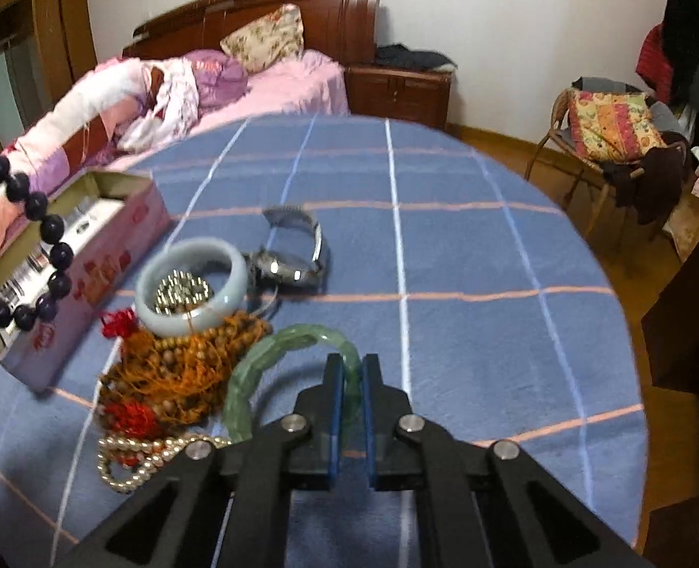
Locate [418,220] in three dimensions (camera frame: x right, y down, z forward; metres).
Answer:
(0.052, -0.048, 0.228)

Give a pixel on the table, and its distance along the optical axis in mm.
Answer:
(459,254), 204 mm

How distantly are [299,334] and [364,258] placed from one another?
0.280 ft

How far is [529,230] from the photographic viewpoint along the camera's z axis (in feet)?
0.704

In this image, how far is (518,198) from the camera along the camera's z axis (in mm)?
240

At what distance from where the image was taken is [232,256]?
7.00 inches

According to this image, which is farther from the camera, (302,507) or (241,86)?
(241,86)

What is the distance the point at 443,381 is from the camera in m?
0.147

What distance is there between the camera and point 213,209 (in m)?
0.251

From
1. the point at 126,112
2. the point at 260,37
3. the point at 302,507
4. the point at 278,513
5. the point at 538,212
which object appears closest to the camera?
the point at 278,513

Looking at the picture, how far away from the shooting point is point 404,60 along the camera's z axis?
4.192 ft

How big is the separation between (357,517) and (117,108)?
1.123m

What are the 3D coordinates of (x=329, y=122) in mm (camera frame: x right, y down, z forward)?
(-26, -205, 353)

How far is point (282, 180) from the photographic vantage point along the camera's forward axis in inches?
10.70

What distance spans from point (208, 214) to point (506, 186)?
272 mm

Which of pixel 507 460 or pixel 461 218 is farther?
pixel 461 218

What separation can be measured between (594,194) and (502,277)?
1207 mm

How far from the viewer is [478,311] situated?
17.3 centimetres

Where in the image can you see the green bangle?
(258, 370)
